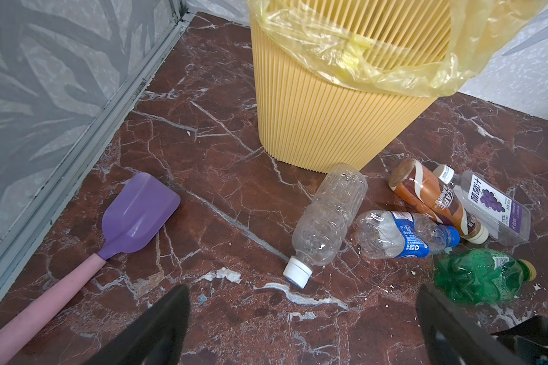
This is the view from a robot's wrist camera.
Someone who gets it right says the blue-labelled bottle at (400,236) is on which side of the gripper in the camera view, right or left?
right
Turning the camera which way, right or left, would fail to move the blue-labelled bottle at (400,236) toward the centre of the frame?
left
